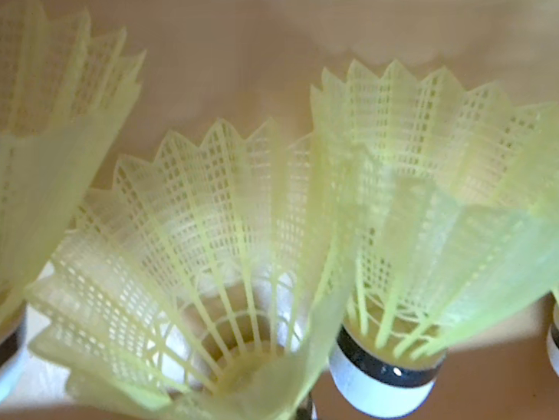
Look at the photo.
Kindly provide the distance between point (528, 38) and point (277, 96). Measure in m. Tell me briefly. The 3D distance between point (528, 38) and point (277, 96) comes to 0.07 meters.
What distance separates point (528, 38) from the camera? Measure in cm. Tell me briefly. Point (528, 38) is at a depth of 14 centimeters.
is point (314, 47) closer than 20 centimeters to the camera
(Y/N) Y.
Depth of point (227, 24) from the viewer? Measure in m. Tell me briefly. Point (227, 24) is at a depth of 0.11 meters.
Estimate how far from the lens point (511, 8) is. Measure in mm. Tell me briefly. Looking through the camera, point (511, 8) is about 138 millimeters away.
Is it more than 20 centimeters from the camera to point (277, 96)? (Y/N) N.
